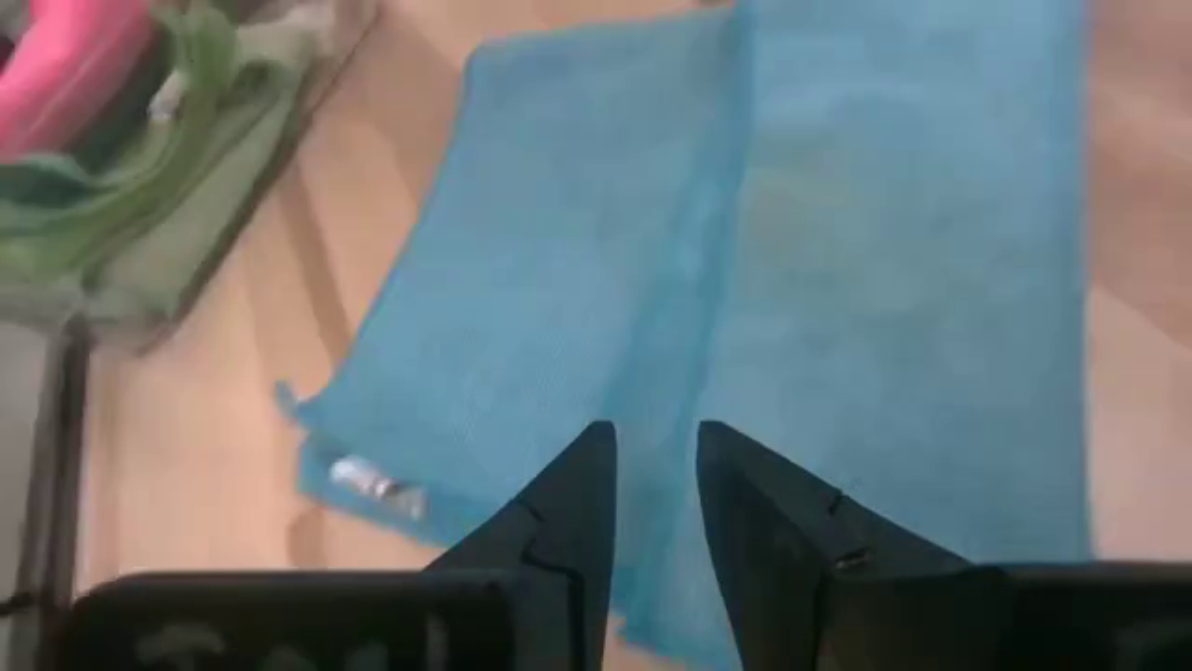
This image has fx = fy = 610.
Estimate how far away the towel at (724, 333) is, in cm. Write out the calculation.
Real size ≈ 21.5 cm
Edge pixels: (357, 338), (1080, 330)
Apparent size = √((1080 - 357)² + (338 - 330)²) = 723 px
Depth = focal length · real size / apparent size = 610 · 21.5 / 723 = 18.1 cm
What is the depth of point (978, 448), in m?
0.128
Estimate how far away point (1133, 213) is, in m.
0.138
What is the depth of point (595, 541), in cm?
7.0
